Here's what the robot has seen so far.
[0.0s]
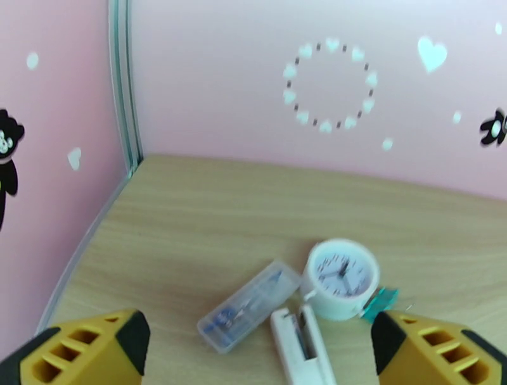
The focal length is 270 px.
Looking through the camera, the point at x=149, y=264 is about 0.31m away.
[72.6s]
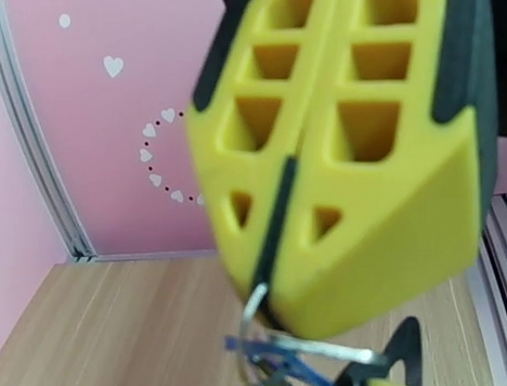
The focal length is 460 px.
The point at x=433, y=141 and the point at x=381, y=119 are 0.01m apart.
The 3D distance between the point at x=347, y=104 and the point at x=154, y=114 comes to 0.66m.
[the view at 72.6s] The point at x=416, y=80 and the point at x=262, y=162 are 0.03m apart.
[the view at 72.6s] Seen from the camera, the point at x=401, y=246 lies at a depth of 0.06m.
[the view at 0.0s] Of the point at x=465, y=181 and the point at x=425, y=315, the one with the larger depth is the point at x=465, y=181.
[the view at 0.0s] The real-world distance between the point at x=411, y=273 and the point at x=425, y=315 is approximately 0.07m.
